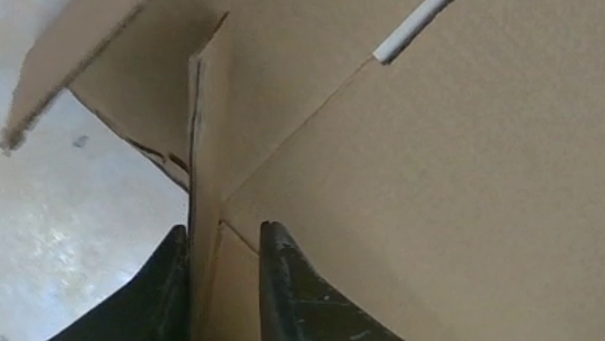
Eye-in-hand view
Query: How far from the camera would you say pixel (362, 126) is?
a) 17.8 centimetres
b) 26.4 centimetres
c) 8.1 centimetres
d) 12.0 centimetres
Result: a)
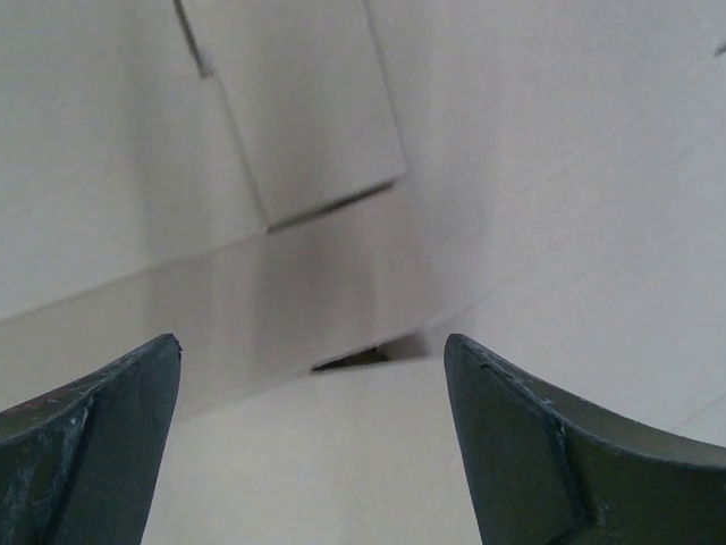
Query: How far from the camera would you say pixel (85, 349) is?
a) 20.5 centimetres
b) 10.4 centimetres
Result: a)
